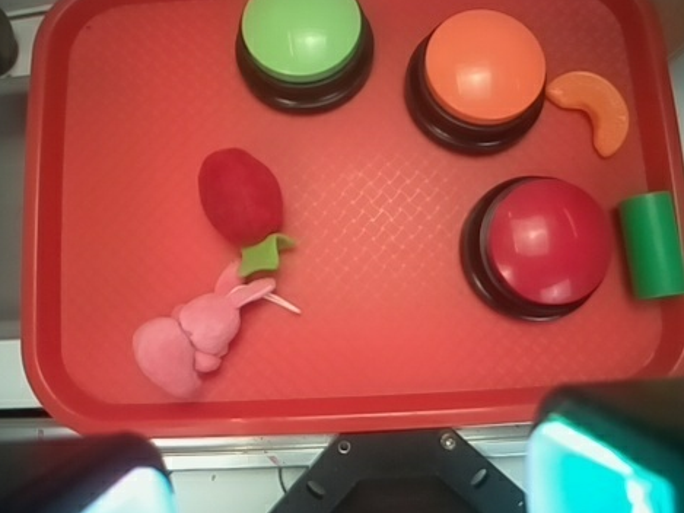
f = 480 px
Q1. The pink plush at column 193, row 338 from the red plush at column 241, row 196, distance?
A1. 8.4 centimetres

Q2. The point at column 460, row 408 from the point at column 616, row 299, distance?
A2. 12.1 centimetres

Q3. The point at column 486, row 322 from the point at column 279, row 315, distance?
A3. 12.7 centimetres

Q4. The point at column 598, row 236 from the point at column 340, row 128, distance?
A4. 16.7 centimetres

